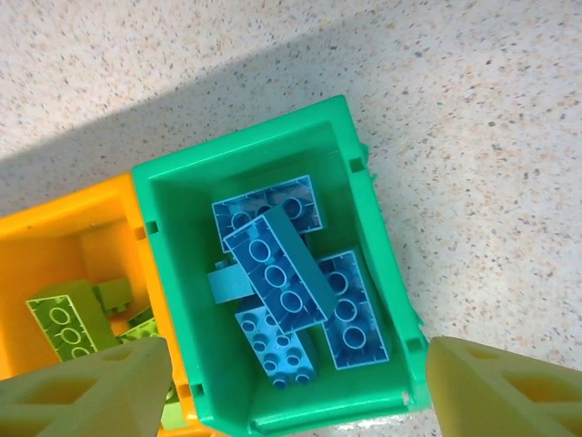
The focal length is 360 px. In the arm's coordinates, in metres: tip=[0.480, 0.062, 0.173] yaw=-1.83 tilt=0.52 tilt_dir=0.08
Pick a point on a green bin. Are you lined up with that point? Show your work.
Green bin: at (177, 247)
Spot straight below the gripper: (332, 291)
Error right in the picture ≈ -0.083 m
Error up in the picture ≈ 0.025 m
Picture right, in the arm's axes = (cos(yaw), sin(yaw)) = (cos(-1.83), sin(-1.83)) = (-0.256, -0.967)
Picture up, in the arm's axes = (-sin(yaw), cos(yaw)) = (0.967, -0.256)
Move = error right * picture right + error up * picture up = -0.083 * (-0.256, -0.967) + 0.025 * (0.967, -0.256) = (0.045, 0.074) m
Goal = tip + move = (0.480, 0.062) + (0.045, 0.074) = (0.525, 0.136) m
Length of the move = sqrt(0.045^2 + 0.074^2) = 0.087 m
Lined up (within 0.02 m)? 0.087 >= 0.02, so no
